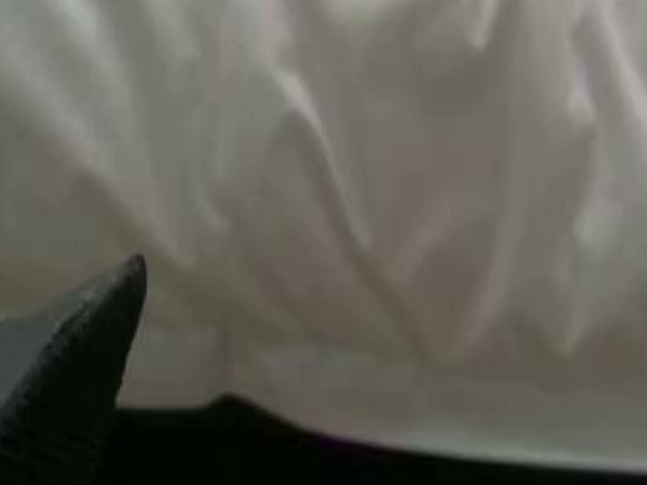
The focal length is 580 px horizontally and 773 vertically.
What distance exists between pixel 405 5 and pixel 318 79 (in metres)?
0.042

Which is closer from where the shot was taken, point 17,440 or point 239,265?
point 17,440

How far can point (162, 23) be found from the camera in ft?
0.780

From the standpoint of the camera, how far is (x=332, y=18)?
23.8 cm

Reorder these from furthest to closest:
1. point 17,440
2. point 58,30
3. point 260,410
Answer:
point 260,410 → point 58,30 → point 17,440

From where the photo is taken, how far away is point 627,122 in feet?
0.780

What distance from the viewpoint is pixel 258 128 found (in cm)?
24.2

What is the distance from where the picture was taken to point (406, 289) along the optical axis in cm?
26.0

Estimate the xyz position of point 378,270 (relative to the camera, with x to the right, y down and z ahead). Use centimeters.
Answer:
(2.4, 0.9, 25.8)

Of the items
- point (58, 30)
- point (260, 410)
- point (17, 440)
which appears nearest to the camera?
point (17, 440)

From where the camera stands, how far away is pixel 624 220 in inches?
9.42

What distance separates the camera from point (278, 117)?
241 millimetres

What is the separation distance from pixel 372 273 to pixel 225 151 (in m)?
0.074

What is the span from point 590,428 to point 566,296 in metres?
0.049

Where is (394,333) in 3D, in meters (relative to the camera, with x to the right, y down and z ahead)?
(0.033, 0.032, 0.269)

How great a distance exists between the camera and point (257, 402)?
29.9 centimetres

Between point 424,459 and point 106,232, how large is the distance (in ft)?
0.551

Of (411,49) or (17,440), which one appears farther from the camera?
(411,49)

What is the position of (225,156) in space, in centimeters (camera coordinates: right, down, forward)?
(-3.9, -2.6, 24.5)

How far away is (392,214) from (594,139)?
0.087 metres

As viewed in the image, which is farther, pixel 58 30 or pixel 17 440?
pixel 58 30

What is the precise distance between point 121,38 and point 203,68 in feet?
0.108

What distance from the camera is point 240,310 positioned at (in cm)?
26.8
